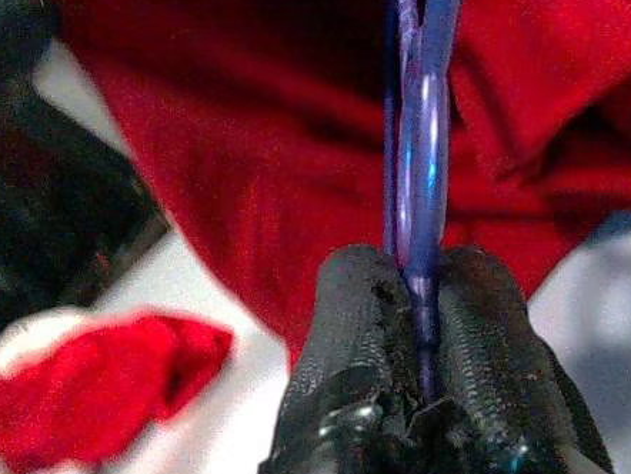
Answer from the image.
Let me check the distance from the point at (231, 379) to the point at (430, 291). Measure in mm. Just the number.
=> 326
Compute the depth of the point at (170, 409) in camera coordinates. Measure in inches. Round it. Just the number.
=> 17
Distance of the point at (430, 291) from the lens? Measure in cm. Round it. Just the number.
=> 9
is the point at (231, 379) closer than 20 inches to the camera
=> yes
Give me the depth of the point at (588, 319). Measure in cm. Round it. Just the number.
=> 18
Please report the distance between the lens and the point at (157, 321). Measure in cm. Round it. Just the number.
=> 47
